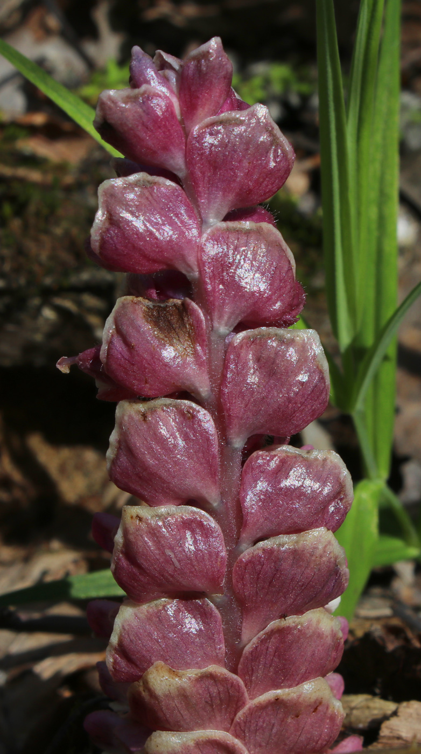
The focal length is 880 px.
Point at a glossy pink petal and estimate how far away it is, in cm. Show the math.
Location: (164, 637)
Edges: (107, 649), (221, 627)
Size in the image = sqrt((221 - 107)^2 + (649 - 627)^2) = 116 px
Real size ≈ 1.2 cm
Distance from the camera = focal length * real size / size in the image = 880 * 1.2 / 116 = 9.1 cm
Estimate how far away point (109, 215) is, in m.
0.088
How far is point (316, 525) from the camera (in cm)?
9.2
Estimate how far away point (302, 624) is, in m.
0.091
